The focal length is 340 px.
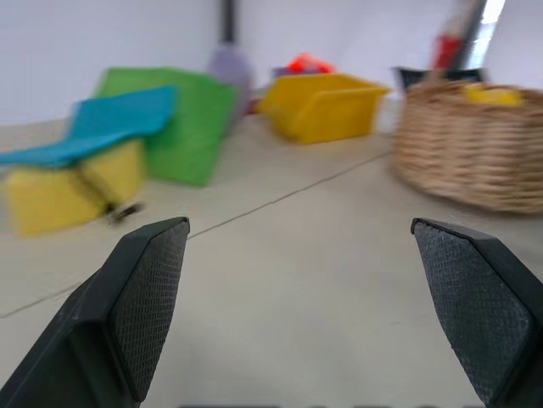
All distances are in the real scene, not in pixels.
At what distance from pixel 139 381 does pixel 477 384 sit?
72 mm

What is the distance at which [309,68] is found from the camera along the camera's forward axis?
2.216 ft

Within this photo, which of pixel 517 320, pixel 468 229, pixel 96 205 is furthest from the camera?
pixel 96 205

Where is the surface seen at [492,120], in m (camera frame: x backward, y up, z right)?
(-0.301, 0.078, 0.200)

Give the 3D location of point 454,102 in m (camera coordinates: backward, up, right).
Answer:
(-0.322, 0.100, 0.177)

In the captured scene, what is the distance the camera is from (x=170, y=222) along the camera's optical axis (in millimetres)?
93

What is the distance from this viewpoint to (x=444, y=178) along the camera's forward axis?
343 mm

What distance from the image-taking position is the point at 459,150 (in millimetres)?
325

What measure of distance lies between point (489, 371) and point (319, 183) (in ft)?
1.055

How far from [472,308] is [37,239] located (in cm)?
30.4

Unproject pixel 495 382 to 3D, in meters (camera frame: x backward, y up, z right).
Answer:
(-0.065, -0.035, 0.044)

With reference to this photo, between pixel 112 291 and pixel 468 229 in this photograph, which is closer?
pixel 112 291

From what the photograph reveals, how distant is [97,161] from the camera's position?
11.33 inches

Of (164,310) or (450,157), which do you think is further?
(450,157)

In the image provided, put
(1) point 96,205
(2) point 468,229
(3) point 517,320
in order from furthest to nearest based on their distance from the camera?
(1) point 96,205
(2) point 468,229
(3) point 517,320

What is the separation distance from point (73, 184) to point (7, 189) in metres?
0.049

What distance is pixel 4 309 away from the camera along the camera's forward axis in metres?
0.206

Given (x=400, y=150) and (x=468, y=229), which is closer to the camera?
(x=468, y=229)

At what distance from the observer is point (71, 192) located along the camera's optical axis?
0.890 ft

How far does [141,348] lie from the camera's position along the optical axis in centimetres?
6.8

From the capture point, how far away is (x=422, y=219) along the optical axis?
9.9 cm

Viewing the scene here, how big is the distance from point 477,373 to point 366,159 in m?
0.411
